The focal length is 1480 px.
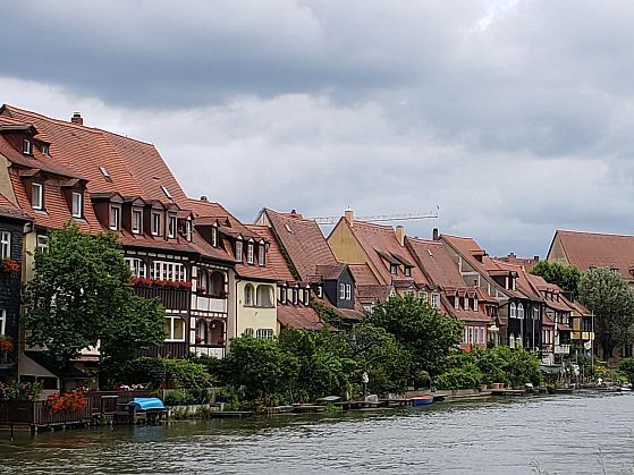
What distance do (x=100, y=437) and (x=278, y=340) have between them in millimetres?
19229

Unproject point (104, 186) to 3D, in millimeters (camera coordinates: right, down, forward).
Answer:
(-9033, -2173, 62766)

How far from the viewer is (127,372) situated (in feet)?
184

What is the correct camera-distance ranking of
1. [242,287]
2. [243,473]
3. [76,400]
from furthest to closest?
[242,287] > [76,400] > [243,473]

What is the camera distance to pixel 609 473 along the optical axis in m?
37.1

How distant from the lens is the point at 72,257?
52.1m

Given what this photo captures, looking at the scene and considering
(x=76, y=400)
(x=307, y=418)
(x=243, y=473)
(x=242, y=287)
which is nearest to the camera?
(x=243, y=473)

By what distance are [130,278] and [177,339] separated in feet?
27.5

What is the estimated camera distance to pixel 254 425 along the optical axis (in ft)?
180

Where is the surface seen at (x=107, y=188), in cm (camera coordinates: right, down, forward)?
(-894, -208, 6277)

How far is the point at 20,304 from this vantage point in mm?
53501

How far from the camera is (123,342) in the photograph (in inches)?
2135

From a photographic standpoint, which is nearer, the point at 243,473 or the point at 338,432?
the point at 243,473

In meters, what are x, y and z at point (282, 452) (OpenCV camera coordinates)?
(-0.99, 6.28, 42.99)

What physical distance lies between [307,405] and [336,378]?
374 cm

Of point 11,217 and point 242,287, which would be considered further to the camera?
point 242,287

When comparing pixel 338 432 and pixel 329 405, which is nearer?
pixel 338 432

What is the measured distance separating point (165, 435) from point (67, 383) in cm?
777

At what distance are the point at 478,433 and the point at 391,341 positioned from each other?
2529 cm

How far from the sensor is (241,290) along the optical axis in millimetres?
71845

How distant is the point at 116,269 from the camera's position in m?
53.6

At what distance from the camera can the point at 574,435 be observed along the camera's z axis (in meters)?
52.3

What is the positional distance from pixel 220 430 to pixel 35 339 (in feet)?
24.1
